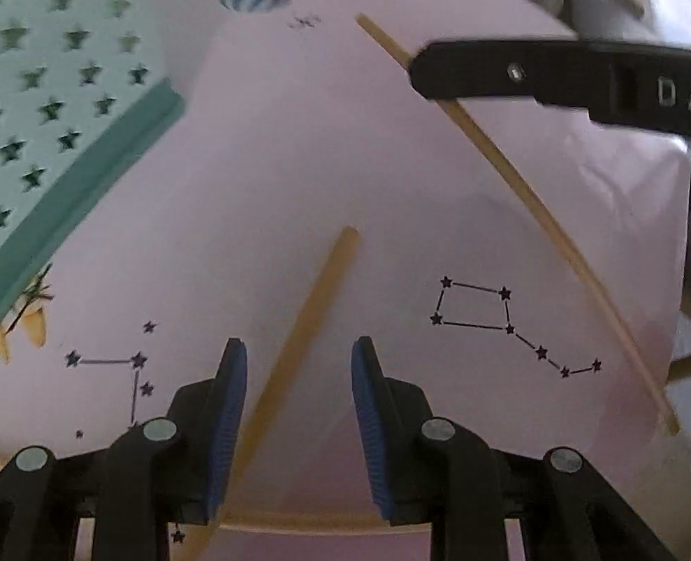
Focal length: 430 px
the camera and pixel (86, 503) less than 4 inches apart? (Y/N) Y
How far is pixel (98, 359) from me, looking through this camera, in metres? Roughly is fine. 0.13 metres, roughly.
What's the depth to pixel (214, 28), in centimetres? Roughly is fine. That's 19 centimetres.
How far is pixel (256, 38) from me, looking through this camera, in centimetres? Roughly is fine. Pixel (256, 38) sits about 19 centimetres away.
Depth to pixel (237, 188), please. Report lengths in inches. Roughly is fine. Roughly 6 inches.
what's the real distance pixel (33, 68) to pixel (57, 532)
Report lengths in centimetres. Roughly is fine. ~12 centimetres
